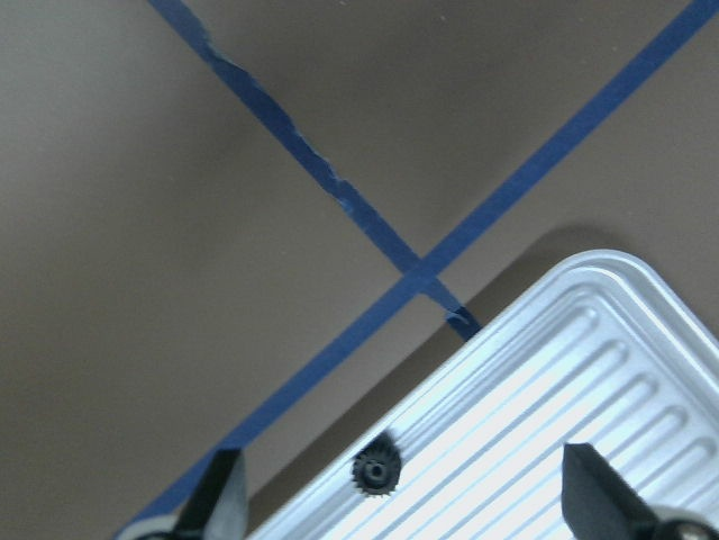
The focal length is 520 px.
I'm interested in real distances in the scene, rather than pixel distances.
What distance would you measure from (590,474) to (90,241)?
21.0 centimetres

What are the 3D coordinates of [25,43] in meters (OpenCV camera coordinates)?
(-0.140, -0.095, 0.216)

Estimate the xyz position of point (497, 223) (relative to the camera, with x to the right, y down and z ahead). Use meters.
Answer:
(0.056, -0.019, 0.218)

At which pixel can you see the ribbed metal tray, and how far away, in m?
(562, 417), 0.226 m

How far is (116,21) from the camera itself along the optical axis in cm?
21.3

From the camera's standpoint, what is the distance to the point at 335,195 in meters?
0.22

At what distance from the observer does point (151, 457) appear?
0.788ft

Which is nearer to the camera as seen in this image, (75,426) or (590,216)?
(590,216)

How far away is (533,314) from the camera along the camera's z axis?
22.0 cm

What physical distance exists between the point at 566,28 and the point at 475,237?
0.293ft

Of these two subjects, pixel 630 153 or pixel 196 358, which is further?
pixel 196 358

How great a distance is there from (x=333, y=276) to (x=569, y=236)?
10.0 centimetres

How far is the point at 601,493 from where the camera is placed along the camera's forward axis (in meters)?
0.12

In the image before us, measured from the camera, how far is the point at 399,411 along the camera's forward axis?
0.737ft

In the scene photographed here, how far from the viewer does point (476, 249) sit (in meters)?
0.22

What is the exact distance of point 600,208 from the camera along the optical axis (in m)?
0.21

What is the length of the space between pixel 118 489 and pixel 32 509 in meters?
0.04

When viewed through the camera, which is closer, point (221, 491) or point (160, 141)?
point (221, 491)
